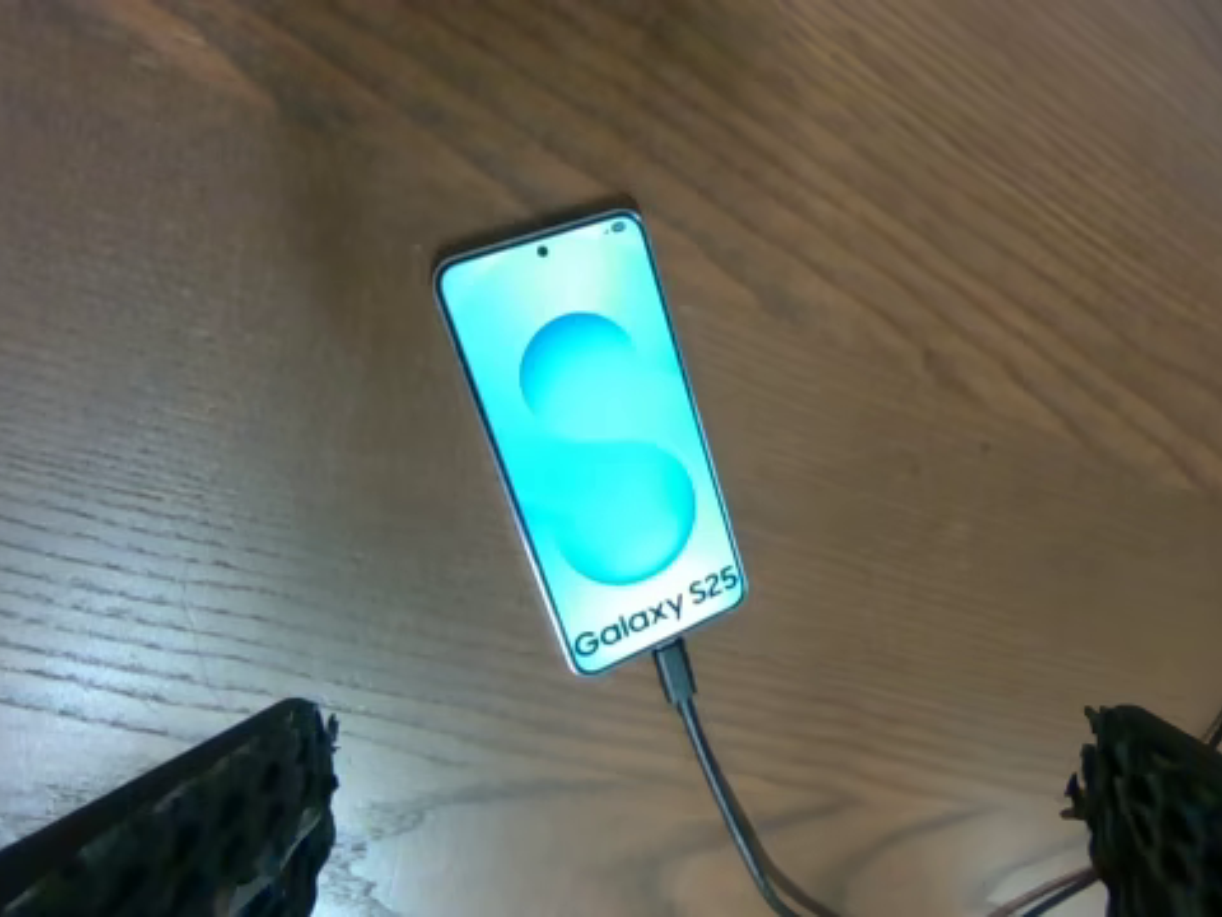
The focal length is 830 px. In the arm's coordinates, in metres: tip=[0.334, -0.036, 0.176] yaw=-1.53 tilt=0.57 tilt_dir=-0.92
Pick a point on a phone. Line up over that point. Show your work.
Phone: pixel (553, 294)
Spot straight below the gripper: (427, 489)
Offset right in the picture ≈ 0.038 m
Offset up in the picture ≈ 0.060 m
Picture right, in the arm's axes = (cos(yaw), sin(yaw)) = (cos(-1.53), sin(-1.53)) = (0.041, -0.999)
Picture up, in the arm's axes = (-sin(yaw), cos(yaw)) = (0.999, 0.041)
Move = offset right × picture right + offset up × picture up = 0.038 × (0.041, -0.999) + 0.060 × (0.999, 0.041) = (0.061, -0.036) m
Goal = tip + move = (0.334, -0.036) + (0.061, -0.036) = (0.395, -0.072) m
Distance to move = √(0.061² + (-0.036)²) = 0.071 m
Lined up to begin with (within 0.02 m)? 0.071 ≥ 0.02, so no
